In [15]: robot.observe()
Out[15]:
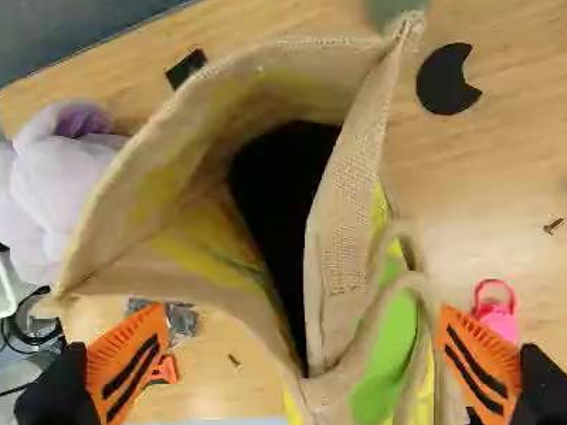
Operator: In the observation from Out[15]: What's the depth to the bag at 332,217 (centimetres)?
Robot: 15.1 cm.
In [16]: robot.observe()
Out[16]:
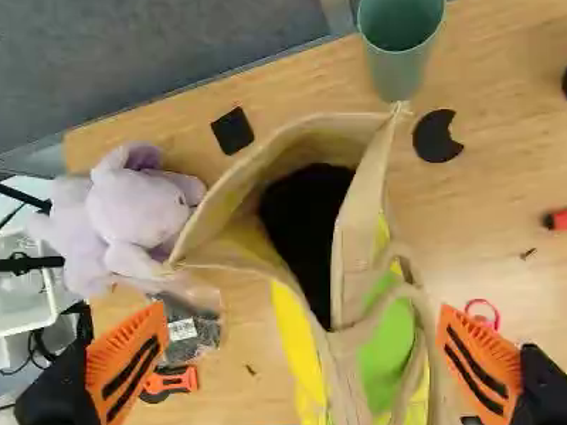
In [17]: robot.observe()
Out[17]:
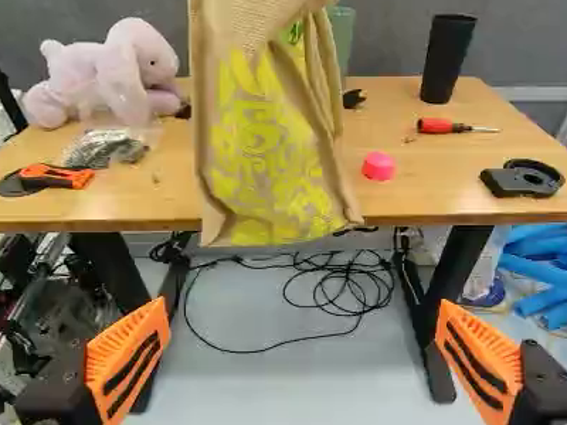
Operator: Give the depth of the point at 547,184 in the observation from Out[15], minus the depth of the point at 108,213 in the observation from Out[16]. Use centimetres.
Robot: -8.9 cm.
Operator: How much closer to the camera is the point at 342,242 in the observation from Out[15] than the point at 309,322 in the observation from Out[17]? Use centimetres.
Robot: 99.7 cm.
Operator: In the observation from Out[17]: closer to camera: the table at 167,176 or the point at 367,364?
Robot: The table at 167,176.
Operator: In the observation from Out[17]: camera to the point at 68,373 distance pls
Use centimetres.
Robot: 12.0 cm.
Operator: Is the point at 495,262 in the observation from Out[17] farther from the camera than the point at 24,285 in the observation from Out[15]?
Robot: Yep.
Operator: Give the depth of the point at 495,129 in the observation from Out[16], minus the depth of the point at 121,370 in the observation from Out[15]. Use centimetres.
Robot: 34.4 cm.
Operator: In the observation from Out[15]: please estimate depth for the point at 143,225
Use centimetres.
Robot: 20.0 cm.
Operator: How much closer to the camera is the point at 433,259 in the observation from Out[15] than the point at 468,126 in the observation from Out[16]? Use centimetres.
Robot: 6.8 cm.
